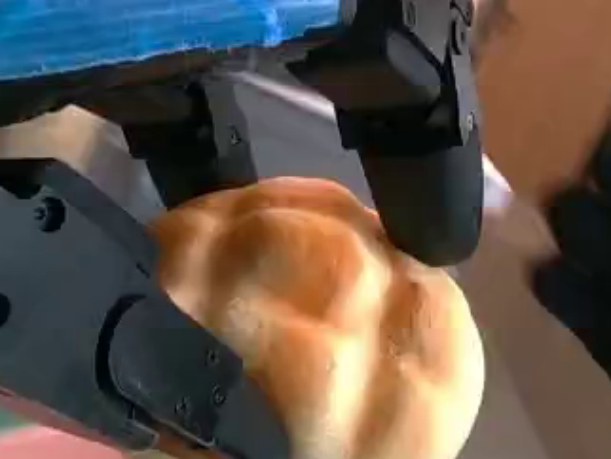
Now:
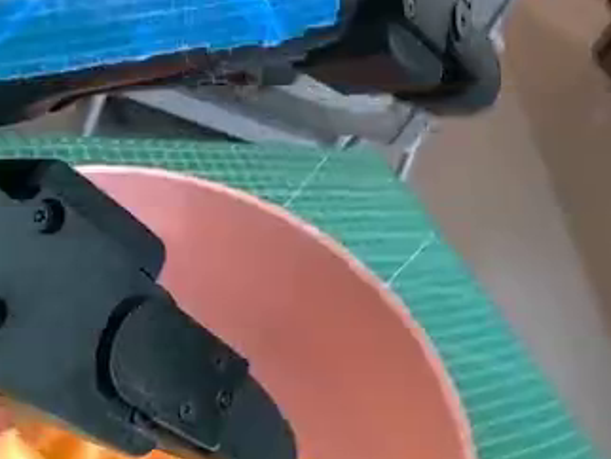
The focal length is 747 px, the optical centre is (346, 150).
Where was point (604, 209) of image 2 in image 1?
[584, 426]
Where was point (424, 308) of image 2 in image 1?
out of view
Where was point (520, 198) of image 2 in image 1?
[497, 420]
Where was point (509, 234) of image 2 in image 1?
out of view
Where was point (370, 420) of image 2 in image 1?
out of view
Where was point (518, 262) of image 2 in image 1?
out of view
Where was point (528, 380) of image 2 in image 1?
out of view
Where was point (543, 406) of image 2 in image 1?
out of view
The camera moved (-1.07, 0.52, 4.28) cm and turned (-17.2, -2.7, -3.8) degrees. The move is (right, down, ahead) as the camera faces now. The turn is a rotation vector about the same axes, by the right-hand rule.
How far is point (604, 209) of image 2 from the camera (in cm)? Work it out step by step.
Match in image 1: (584, 426)
Lens distortion: small
With the camera's turn undone = (584, 426) rotated by (17.2, 2.7, 3.8) degrees = (596, 208)
Disparity in x = 596 − 604 = -8 px, too small to triangulate
Depth by eye ≈ 247.4 cm
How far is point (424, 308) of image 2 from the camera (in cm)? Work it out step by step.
Match in image 1: out of view, so can't triangulate
Depth by eye ≈ 44.9 cm
